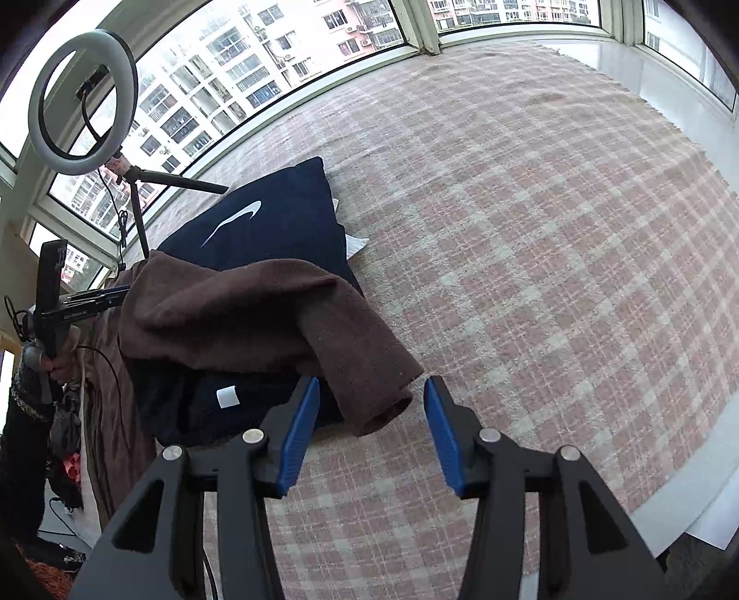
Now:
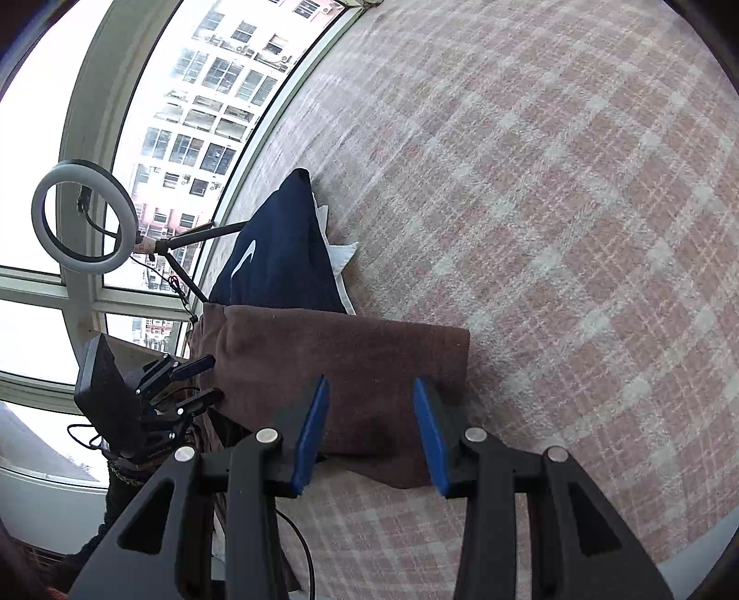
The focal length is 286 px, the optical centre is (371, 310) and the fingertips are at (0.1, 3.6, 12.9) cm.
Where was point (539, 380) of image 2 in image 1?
[515, 374]
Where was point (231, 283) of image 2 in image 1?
[214, 234]
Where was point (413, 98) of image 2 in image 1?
[448, 148]
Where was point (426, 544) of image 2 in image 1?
[390, 530]
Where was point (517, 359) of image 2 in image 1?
[501, 357]
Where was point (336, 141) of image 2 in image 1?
[360, 151]
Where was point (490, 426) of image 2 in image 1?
[472, 408]
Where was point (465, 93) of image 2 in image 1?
[494, 163]
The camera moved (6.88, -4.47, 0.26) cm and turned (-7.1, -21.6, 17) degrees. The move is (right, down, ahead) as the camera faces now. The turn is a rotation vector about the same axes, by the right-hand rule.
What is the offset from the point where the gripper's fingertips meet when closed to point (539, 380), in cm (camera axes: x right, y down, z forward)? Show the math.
Match in image 1: (515, 374)
Lens distortion: large, but it mostly cancels out here
Without the rotation = (515, 374) rotated by (7.1, 21.6, -17) degrees = (700, 274)
Parallax in x = 700 − 539 = 161 px
Pixels from centre = 700 − 371 = 329 px
Depth = (focal length × move right − pixels from centre × move ahead) / parallax = (286 × 6.88 − 329 × 0.26) / 161 = (1967.68 − 85.54) / 161 = 1882.14 / 161 = 11.7 cm
Right of the camera ≈ 8.1 cm
Down from the camera ≈ 3.3 cm
Offset = (right, down, depth) − fingertips = (8.1, 3.3, 11.7) − (0.1, 3.6, 12.9) = (8.0, -0.3, -1.2) cm
Would the fingertips close on that exact spot? no
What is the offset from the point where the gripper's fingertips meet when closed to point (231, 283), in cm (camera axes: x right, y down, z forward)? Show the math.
Match in image 1: (214, 234)
Lens distortion: too large to triangulate
Depth ≈ 27.5 cm
Right of the camera ≈ -14.8 cm
Down from the camera ≈ -2.9 cm
Offset = (right, down, depth) − fingertips = (-14.8, -2.9, 27.5) − (0.1, 3.6, 12.9) = (-14.9, -6.5, 14.6) cm
Would the fingertips close on that exact spot? no
